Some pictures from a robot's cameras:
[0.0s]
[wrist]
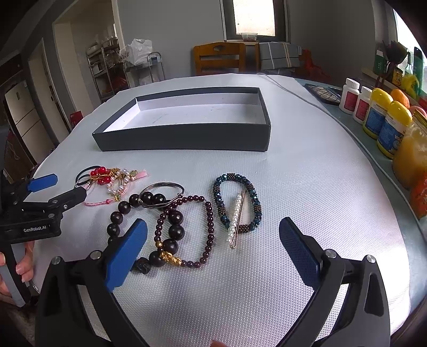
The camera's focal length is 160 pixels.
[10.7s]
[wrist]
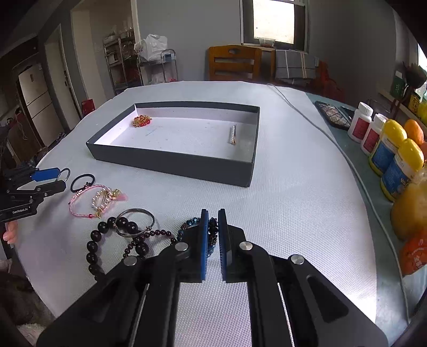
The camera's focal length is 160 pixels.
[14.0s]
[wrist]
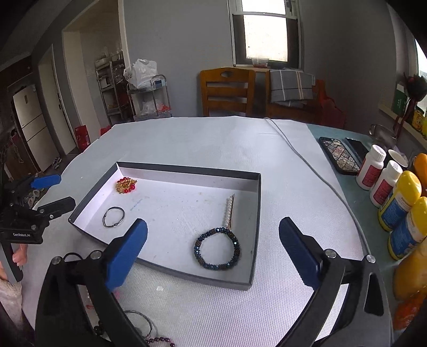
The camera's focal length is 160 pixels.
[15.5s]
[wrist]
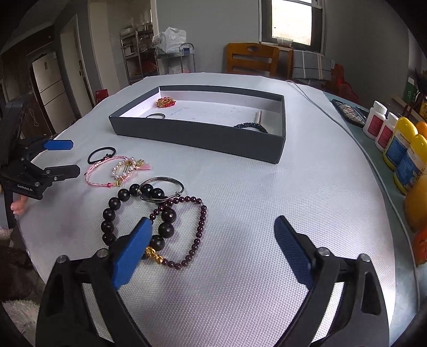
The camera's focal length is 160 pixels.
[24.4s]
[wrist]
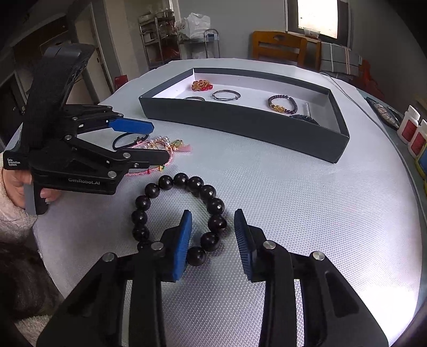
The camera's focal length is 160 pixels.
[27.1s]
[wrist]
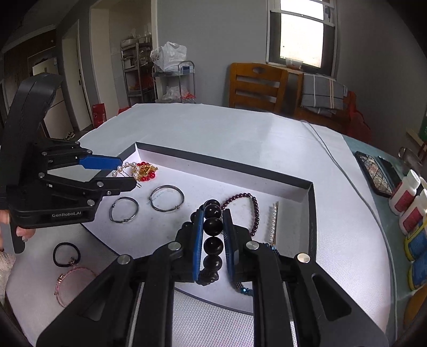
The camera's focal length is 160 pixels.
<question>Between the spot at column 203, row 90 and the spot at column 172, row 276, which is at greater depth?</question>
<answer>It would be the spot at column 203, row 90.</answer>
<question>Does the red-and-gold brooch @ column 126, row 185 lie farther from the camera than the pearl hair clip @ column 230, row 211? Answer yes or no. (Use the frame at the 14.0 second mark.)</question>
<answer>yes</answer>
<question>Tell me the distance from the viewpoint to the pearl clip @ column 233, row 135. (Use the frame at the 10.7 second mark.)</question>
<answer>The pearl clip @ column 233, row 135 sits about 28.0cm away.</answer>
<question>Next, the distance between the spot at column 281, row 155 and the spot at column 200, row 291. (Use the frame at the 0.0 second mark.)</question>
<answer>Just about 18.4cm.</answer>
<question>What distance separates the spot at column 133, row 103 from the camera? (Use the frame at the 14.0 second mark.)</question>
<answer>About 131.8cm.</answer>
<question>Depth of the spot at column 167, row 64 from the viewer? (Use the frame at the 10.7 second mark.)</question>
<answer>It's 107.2cm away.</answer>
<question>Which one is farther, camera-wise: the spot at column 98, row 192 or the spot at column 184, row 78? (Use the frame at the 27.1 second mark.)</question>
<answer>The spot at column 184, row 78, it's more distant.</answer>
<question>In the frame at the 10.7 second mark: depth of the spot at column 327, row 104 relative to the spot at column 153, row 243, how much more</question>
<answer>The spot at column 327, row 104 is farther by 24.2cm.</answer>
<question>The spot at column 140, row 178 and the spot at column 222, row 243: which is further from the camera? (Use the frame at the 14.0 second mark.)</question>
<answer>The spot at column 140, row 178, it's more distant.</answer>
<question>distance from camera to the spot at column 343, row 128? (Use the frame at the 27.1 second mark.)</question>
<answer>I'd estimate 77.1cm.</answer>
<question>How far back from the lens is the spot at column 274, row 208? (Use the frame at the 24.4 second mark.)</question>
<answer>13.1cm or so.</answer>
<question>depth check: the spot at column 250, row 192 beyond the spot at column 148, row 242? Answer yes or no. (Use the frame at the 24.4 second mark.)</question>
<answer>yes</answer>
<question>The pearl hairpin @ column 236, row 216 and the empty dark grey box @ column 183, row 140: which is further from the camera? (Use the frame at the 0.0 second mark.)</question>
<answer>Probably the empty dark grey box.</answer>
